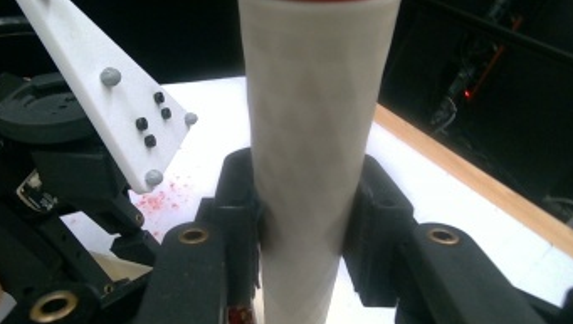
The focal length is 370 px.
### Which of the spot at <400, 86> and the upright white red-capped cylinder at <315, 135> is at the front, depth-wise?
The upright white red-capped cylinder at <315, 135>.

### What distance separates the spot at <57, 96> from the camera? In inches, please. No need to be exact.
5 in.

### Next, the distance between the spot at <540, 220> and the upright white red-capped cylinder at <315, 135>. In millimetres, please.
481 mm.

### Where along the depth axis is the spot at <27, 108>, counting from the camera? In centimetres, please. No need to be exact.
12 cm.

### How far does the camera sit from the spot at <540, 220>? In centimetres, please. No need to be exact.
44 cm.

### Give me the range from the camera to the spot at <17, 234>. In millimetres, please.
126 mm.

